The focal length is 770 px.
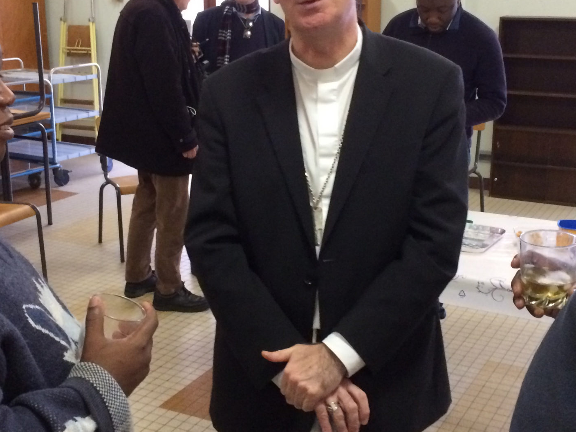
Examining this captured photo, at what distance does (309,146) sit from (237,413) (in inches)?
20.7

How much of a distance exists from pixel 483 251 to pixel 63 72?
20.2 feet

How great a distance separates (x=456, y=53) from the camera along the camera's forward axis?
361 cm

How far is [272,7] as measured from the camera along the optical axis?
6.88m

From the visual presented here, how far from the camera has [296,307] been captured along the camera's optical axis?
55.5 inches

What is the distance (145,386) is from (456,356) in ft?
4.27

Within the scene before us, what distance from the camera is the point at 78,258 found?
4453mm

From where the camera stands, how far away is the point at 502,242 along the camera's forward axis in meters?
2.58

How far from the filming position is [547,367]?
1.04 metres

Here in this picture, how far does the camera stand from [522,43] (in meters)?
5.91

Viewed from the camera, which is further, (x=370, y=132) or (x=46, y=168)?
(x=46, y=168)

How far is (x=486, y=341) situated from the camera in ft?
11.3

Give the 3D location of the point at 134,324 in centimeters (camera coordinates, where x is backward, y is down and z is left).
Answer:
(-113, 16, 23)

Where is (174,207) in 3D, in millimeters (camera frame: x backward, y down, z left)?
(-3573, -43, 530)

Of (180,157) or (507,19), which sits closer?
(180,157)

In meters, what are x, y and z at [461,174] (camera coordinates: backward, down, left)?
(-1.43, -0.08, -0.32)

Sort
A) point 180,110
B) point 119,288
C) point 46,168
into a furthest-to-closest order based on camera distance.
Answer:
point 46,168, point 119,288, point 180,110

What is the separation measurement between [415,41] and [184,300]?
169cm

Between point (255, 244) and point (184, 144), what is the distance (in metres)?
2.06

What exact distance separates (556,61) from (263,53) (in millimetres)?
4856

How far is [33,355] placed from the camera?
962 millimetres

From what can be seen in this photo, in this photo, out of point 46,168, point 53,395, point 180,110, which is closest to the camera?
point 53,395

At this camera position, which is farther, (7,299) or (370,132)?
(370,132)
